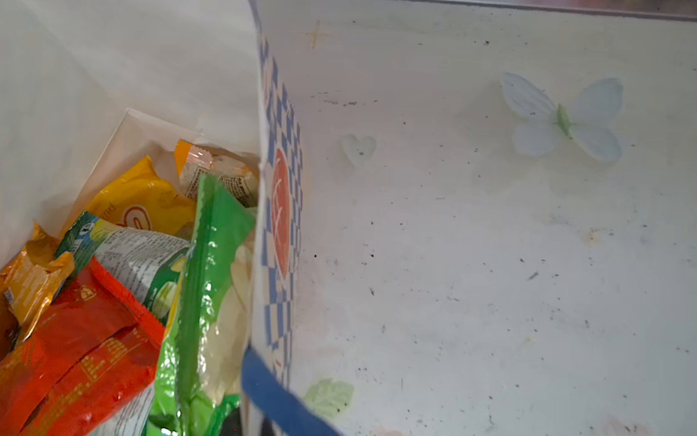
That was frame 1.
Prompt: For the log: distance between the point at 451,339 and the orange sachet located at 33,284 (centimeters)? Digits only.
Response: 32.1

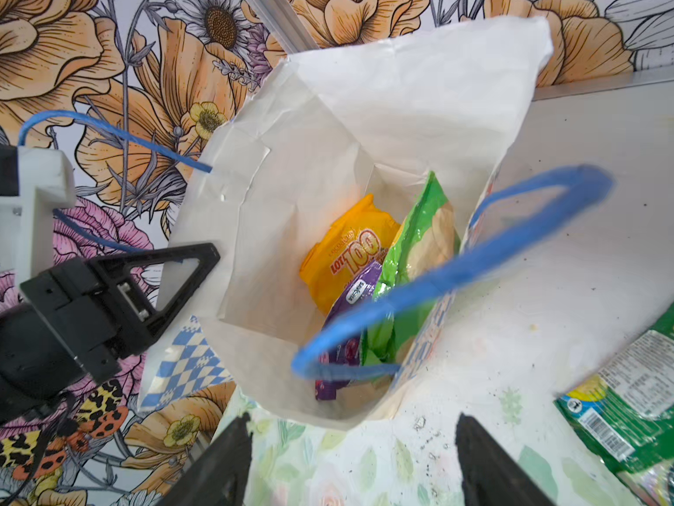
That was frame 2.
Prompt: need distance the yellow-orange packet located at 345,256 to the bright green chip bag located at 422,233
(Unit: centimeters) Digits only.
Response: 12.3

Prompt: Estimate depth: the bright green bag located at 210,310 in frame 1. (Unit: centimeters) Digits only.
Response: 13.8

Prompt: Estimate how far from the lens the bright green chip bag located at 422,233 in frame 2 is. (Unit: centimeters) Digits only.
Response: 21.2

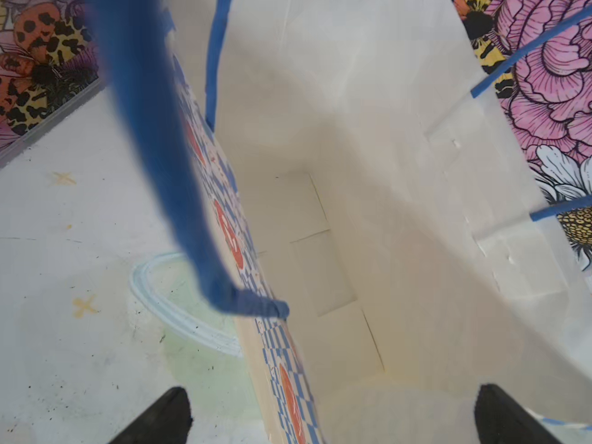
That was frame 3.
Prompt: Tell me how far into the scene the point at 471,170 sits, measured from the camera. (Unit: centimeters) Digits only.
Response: 18.5

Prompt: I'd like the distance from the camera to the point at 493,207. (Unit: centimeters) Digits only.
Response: 17.4

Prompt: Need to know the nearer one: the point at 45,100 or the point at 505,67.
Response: point at 505,67

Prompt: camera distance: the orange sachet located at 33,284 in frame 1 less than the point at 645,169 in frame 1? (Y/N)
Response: Y

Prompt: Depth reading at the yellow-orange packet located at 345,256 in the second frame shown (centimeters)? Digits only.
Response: 32.1

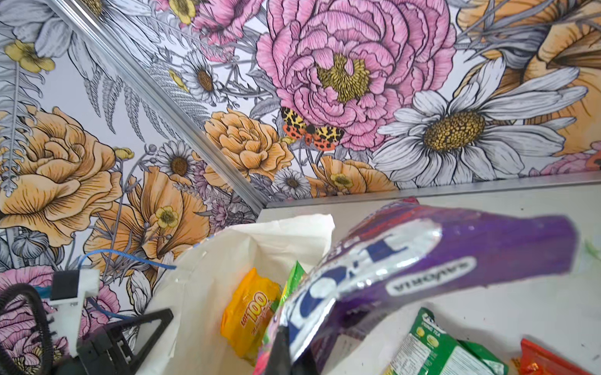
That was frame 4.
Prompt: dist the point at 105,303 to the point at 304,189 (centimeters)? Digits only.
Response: 57.8

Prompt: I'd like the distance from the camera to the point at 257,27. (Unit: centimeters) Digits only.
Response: 48.7

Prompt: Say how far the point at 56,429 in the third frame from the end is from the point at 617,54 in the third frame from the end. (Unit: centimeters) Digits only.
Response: 91.6

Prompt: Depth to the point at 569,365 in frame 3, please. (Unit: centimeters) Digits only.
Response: 14.5

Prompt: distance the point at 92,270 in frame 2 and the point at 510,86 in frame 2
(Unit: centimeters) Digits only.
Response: 27.2

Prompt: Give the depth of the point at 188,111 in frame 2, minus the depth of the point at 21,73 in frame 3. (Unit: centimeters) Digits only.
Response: 12.2

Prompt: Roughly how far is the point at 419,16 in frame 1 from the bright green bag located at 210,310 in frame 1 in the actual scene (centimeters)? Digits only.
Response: 42.2

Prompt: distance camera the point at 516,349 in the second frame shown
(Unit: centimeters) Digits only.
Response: 31.6

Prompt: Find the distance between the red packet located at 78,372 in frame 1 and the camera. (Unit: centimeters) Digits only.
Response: 16.2

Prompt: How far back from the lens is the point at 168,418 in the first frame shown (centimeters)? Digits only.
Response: 12.8

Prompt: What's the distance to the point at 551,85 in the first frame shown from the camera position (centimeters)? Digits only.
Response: 45.5

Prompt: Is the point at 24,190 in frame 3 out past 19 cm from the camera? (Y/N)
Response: Y

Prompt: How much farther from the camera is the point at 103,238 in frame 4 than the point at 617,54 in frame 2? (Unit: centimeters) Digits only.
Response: 20.7

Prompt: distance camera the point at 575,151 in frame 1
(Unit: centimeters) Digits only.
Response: 43.8

